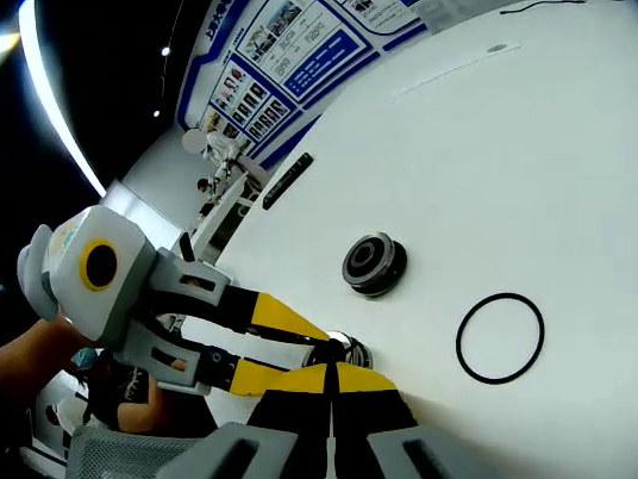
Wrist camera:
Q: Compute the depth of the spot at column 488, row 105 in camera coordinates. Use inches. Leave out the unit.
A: 7.4
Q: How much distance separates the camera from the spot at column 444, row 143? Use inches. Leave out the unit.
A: 8.2
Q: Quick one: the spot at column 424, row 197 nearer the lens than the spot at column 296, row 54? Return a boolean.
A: true
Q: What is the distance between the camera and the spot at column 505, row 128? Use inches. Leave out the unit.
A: 6.1
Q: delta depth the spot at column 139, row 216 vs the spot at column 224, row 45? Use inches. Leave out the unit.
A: 53.1
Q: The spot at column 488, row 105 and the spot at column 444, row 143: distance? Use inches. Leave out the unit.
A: 2.9
